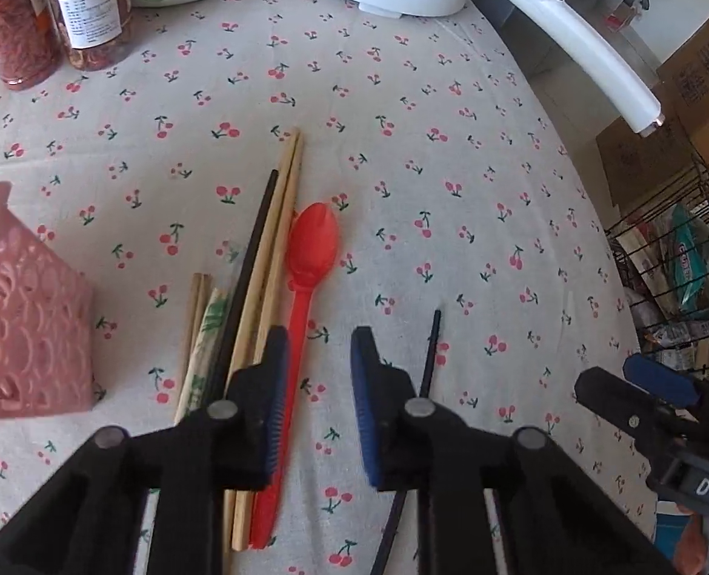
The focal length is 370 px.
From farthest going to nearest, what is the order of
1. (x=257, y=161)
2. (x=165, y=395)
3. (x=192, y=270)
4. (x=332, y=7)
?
(x=332, y=7), (x=257, y=161), (x=192, y=270), (x=165, y=395)

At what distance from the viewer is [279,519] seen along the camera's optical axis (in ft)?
0.528

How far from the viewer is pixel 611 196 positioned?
32.53 inches

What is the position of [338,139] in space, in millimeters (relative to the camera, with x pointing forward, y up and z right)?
(229, 96, -9)

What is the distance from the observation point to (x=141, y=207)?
179mm

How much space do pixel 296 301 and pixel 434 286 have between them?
0.084 m

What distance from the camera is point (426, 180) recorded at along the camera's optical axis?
0.242 m

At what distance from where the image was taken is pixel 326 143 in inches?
8.88

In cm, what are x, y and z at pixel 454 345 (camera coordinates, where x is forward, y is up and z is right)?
(21.4, -3.5, 5.9)

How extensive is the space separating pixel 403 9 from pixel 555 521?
0.365 meters

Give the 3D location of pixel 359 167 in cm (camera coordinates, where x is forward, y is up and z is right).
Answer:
(22.8, 7.6, 0.4)

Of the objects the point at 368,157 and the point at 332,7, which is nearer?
the point at 368,157

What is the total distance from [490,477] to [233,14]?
333mm

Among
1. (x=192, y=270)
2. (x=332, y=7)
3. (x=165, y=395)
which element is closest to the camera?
(x=165, y=395)

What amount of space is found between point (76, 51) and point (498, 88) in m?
0.358

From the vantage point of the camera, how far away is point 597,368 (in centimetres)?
14.4

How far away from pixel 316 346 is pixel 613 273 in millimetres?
268

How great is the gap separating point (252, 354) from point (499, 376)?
148 mm

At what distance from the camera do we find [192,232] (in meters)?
0.186

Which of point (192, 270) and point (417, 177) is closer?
point (192, 270)

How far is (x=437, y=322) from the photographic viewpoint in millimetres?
212

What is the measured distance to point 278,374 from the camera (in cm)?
9.6
